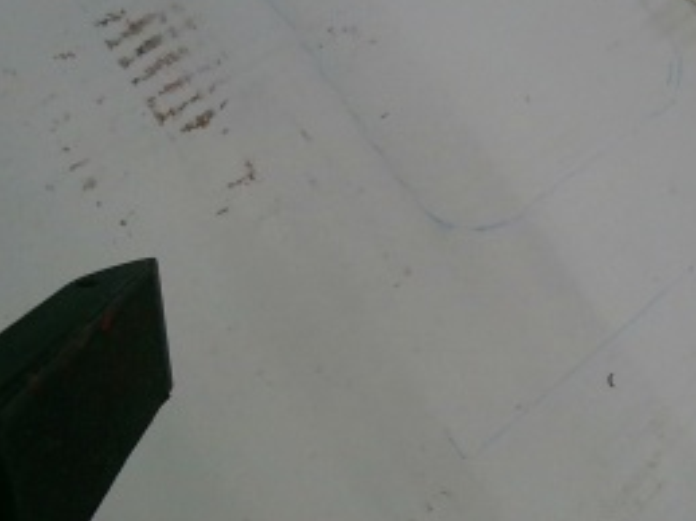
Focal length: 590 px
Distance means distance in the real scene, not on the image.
What's the length of the vector from the spot at (382, 140) to the spot at (194, 38)?
10.1 centimetres
What's the length of the vector from the spot at (675, 409) to the spot at (208, 449)?
20.8 centimetres
What's the length of the vector from the spot at (262, 519) to the spot at (237, 124)?
16.9 centimetres
From this vantage point, how far off is the spot at (208, 449)?
23.9 centimetres
Find the depth of the spot at (237, 124).
27.0 centimetres
I want to know how far the spot at (262, 519) is from the camera.
23.5 centimetres
From where the camera is, is the spot at (189, 439) the more distant one compared to the spot at (382, 140)? (yes/no)
no
Tell me how far into the scene the spot at (675, 409) sits, measured from the camera.
26.0 centimetres
